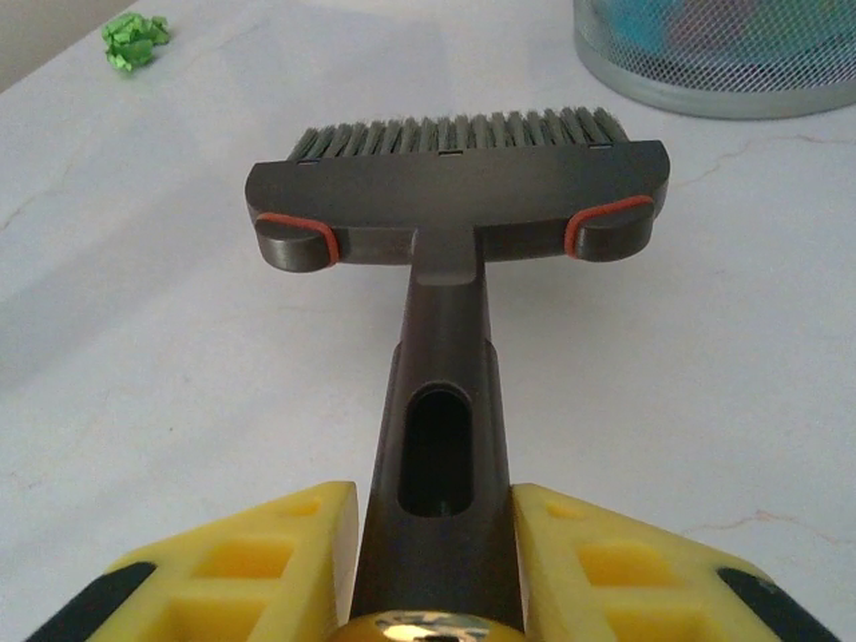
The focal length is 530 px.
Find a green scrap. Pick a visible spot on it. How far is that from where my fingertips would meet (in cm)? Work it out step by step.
Where the fingertips would meet: pixel (433, 509), depth ≈ 9.4 cm
Green scrap: pixel (135, 38), depth ≈ 48.3 cm
Forward = object depth − fingertip depth = 48.3 − 9.4 = 38.9 cm
Right of the fingertips ≈ -27.1 cm
Down from the fingertips ≈ -29.7 cm
Straight-line distance = √(forward² + right² + down²) = √(38.9² + (-27.1)² + (-29.7)²) = 55.9 cm
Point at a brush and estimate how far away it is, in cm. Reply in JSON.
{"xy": [455, 216], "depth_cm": 15.2}
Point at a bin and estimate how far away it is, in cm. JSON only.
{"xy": [722, 55], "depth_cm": 27.1}
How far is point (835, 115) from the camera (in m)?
0.286
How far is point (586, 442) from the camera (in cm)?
21.4
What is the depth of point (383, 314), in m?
0.270
